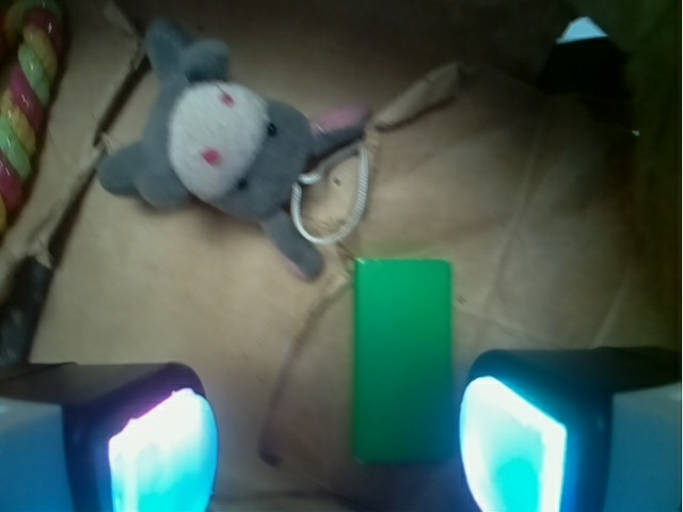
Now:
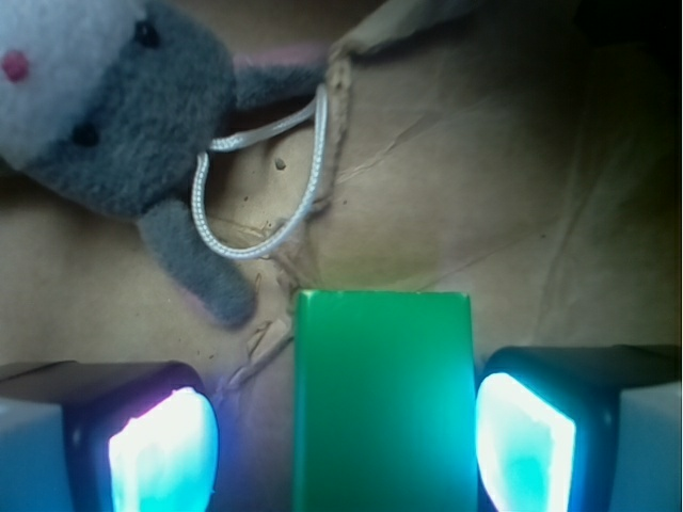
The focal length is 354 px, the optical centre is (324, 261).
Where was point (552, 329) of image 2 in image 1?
[502, 282]
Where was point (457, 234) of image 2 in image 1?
[444, 225]
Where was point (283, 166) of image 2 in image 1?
[339, 183]
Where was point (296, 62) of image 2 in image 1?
[346, 121]
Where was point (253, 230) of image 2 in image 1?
[322, 223]
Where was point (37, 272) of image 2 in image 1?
[192, 250]
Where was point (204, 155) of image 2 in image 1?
[295, 184]
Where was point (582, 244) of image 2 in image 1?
[524, 231]
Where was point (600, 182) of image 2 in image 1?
[540, 191]
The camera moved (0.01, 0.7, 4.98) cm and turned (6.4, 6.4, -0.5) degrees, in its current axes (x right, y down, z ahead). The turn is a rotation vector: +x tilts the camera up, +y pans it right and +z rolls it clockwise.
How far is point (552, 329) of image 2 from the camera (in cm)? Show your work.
Match in image 1: (502, 282)
Lens distortion: too large to triangulate
Depth by eye ≈ 6.6 cm
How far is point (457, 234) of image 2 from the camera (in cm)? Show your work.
Match in image 1: (444, 225)
Lens distortion: small
With the camera's turn undone = (444, 225) rotated by (-6.4, -6.4, 0.5) degrees = (401, 266)
Disparity in x = 401 − 457 = -56 px
Pixels from centre = 401 − 324 = 77 px
Depth = (focal length × move right − pixels from centre × move ahead) / disparity = (354 × 0.01 − 77 × 4.98) / (-56) = (3.54 − 383.46) / (-56) = -379.92 / (-56) = 6.8 cm
